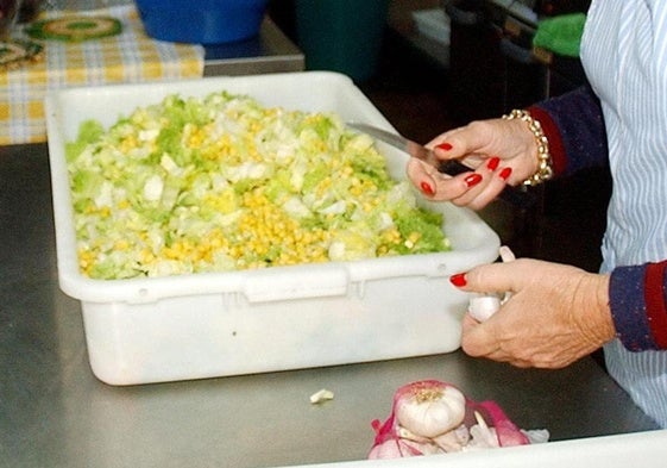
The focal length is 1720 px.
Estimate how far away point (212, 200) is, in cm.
177.9
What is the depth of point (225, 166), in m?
1.86
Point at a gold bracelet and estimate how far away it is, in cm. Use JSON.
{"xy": [541, 148], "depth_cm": 172.3}
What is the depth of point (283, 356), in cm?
162.6
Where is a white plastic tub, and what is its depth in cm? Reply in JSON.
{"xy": [259, 298], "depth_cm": 157.3}
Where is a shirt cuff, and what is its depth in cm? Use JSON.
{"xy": [630, 307], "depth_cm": 140.4}
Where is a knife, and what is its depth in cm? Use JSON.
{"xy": [441, 164], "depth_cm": 173.3}
